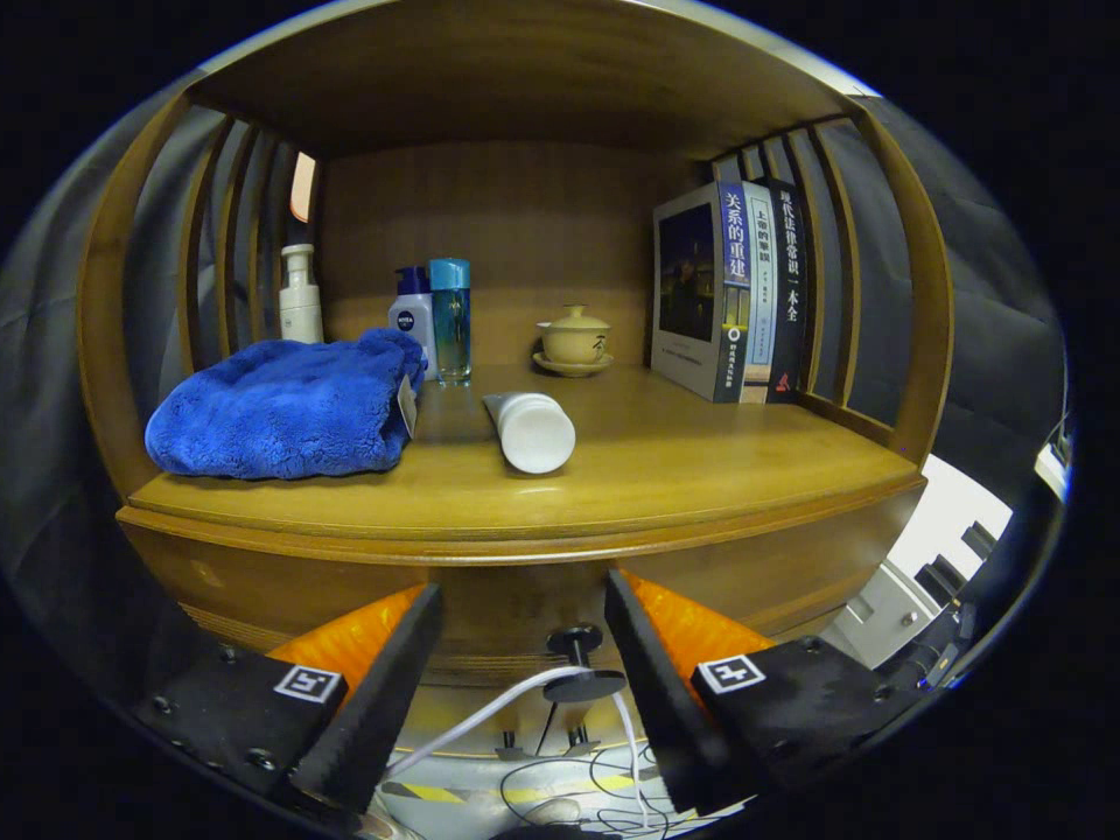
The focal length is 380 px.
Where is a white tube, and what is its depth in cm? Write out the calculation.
Position in the image: (536, 429)
Edge pixels: (499, 440), (566, 414)
Size in the image = sqrt((566 - 499)**2 + (440 - 414)**2) = 72 px
Actual size ~ 3.6 cm
Depth = focal length * actual size / size in the image = 380 * 3.6 / 72 = 19.0 cm
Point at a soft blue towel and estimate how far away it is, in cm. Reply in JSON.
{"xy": [287, 412], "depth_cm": 17.4}
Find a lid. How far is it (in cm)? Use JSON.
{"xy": [447, 270], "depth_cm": 33.2}
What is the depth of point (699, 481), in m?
0.184
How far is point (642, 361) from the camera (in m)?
0.494
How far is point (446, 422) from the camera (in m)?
0.277
